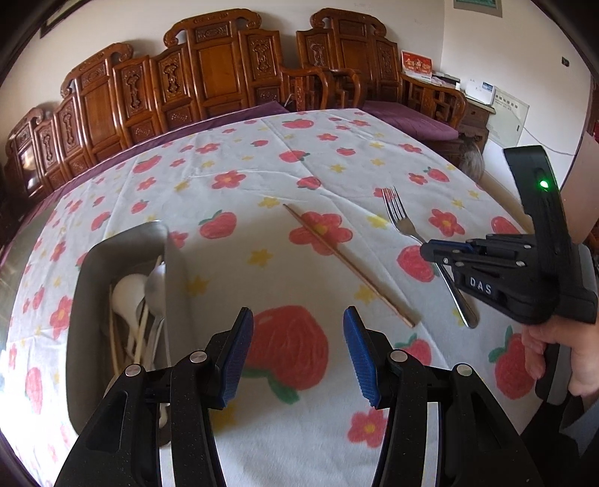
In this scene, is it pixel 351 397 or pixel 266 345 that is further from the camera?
pixel 266 345

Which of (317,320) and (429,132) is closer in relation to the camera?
(317,320)

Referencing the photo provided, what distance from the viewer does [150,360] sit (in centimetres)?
15.5

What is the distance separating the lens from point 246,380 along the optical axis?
16.0 cm

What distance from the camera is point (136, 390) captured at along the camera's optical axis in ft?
0.173

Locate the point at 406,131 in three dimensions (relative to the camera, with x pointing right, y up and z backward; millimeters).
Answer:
(443, 510, -778)

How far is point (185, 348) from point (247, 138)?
454 mm

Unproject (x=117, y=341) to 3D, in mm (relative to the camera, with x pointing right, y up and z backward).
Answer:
(-178, -85, -162)

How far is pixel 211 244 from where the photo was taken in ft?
0.833

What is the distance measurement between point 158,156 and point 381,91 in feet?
4.501

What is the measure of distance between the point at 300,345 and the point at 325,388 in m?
0.042

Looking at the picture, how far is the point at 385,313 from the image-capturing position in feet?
0.638

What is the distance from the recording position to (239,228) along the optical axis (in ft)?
0.882

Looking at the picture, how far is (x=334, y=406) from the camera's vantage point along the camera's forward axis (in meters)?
0.146

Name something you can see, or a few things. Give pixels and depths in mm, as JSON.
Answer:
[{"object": "smooth-walled metal tray", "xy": [124, 247], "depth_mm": 205}]

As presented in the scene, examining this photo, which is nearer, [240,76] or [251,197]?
[251,197]

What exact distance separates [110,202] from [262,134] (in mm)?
365

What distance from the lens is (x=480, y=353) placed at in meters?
0.156
